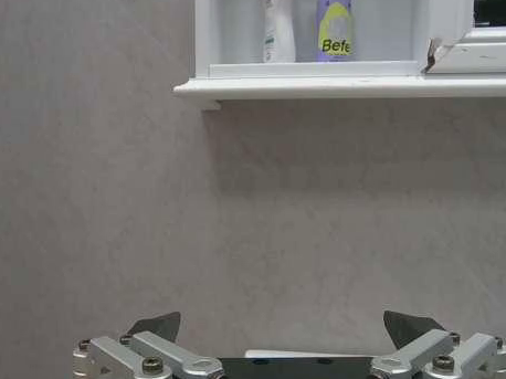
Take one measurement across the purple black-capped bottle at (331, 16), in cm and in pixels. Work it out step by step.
Real size: about 4.4 cm
Edges: (317, 16), (351, 16)
Size in pixels = 351 - 317 = 34 px
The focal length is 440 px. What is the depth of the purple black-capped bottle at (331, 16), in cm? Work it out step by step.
Depth = focal length * real size / size in pixels = 440 * 4.4 / 34 = 56.9 cm
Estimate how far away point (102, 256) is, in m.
0.699
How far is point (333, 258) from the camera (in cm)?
64.8
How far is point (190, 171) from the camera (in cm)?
66.4
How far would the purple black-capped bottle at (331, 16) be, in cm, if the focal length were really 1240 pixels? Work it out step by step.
Depth = focal length * real size / size in pixels = 1240 * 4.4 / 34 = 160.5 cm
